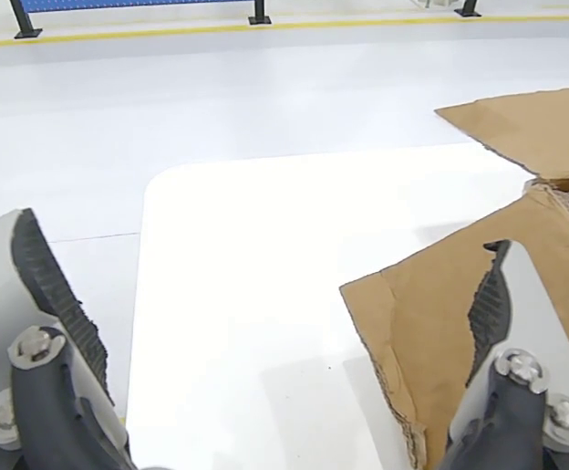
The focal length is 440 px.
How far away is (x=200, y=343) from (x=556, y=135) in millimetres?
293

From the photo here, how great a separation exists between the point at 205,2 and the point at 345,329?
9.073 feet

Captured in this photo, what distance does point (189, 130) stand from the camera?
1.820 meters

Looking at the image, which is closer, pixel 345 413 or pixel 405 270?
pixel 405 270

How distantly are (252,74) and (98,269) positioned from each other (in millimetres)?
1349

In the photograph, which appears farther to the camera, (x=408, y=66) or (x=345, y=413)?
(x=408, y=66)

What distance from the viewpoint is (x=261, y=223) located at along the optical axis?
43.8 cm

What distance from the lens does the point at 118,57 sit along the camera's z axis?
7.538 feet

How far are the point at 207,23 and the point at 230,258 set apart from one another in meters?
2.677

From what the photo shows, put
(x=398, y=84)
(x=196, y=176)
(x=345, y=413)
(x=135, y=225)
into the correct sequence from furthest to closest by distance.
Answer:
(x=398, y=84) → (x=135, y=225) → (x=196, y=176) → (x=345, y=413)

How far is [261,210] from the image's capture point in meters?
0.450

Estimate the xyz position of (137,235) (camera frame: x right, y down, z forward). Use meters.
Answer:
(-0.476, 0.003, 1.403)

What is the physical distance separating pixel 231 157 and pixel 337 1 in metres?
1.723

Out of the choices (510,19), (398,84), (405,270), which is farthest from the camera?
(510,19)

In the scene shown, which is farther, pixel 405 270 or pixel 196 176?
pixel 196 176

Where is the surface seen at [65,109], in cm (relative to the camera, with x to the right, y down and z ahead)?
(-99.7, -57.1, 193.2)

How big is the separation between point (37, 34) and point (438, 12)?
2.592 m

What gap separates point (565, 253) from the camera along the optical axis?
0.743ft

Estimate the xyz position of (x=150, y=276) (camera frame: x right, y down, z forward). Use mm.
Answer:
(-117, 36, 382)

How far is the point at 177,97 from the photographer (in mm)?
2013

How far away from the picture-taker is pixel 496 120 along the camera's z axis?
0.313m

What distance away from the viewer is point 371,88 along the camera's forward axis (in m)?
2.123

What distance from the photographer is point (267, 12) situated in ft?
9.004
